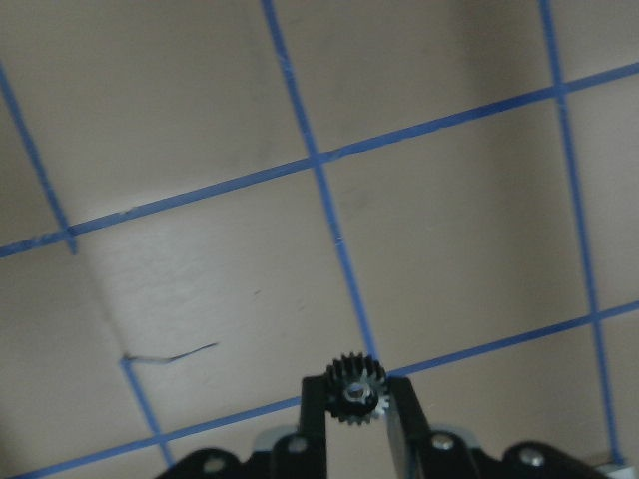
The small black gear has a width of 2 cm.
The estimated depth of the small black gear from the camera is 15 cm.
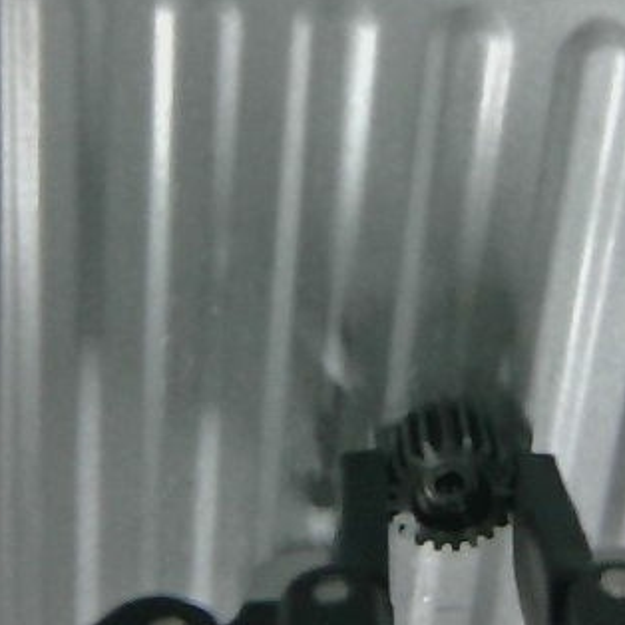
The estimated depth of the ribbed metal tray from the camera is 14 cm.
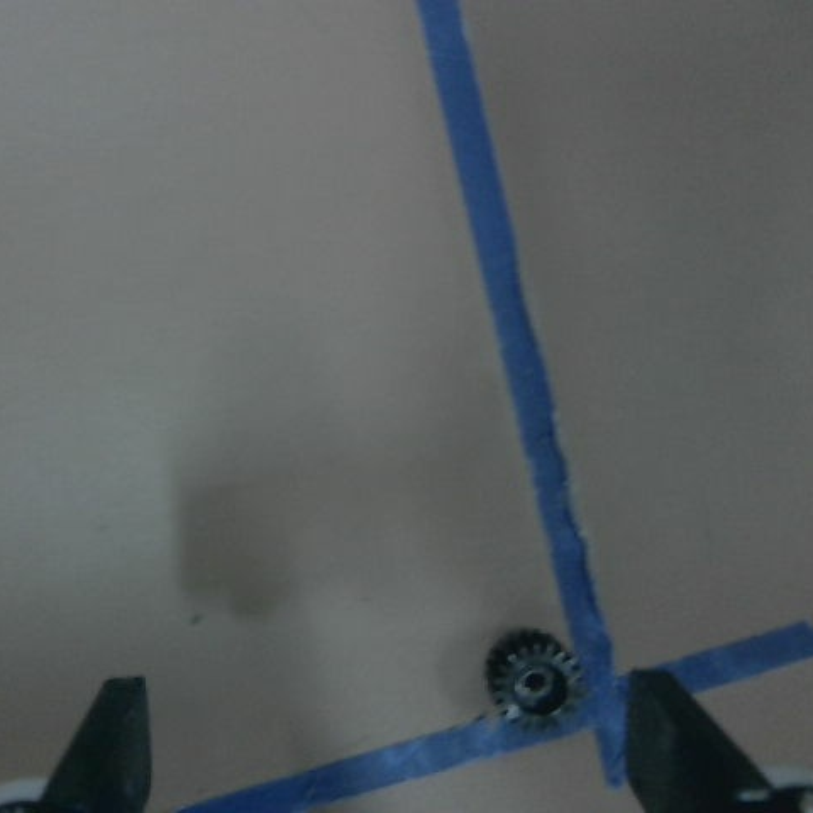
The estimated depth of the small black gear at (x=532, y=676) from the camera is 19 cm.
